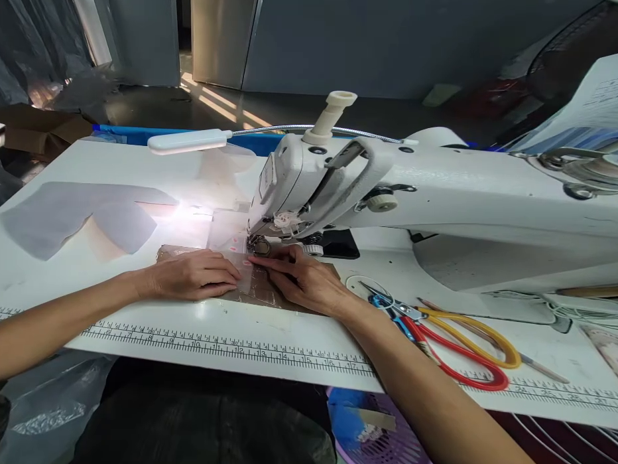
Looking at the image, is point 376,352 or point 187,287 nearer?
point 187,287

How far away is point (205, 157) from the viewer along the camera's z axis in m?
0.428

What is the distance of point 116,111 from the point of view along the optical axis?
2141 mm

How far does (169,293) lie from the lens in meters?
0.203

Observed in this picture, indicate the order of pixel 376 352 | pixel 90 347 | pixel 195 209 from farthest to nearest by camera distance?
pixel 195 209, pixel 376 352, pixel 90 347

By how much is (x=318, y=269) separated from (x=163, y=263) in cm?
19.5

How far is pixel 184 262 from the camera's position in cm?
21.3

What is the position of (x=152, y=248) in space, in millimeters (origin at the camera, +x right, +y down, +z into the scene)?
(-223, 36, 260)

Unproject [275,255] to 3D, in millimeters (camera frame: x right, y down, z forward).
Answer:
(-46, 49, 336)

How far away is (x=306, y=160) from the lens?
0.530ft

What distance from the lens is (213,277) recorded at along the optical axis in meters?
0.222

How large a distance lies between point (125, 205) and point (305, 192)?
12.49 inches

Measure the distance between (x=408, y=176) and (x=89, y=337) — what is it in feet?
1.206

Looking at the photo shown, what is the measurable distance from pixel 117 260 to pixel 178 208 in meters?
0.159

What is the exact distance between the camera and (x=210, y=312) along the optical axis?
249 millimetres

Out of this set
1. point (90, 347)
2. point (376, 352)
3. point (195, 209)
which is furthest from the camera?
point (195, 209)

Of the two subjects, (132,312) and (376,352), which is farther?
(376,352)

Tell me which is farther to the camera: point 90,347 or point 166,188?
point 166,188

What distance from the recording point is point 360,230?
452 mm

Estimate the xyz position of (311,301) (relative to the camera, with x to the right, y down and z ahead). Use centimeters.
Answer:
(0.2, 11.1, 28.7)

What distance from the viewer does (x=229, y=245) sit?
0.322m

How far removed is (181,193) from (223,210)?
0.098 m

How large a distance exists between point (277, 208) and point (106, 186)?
14.36 inches
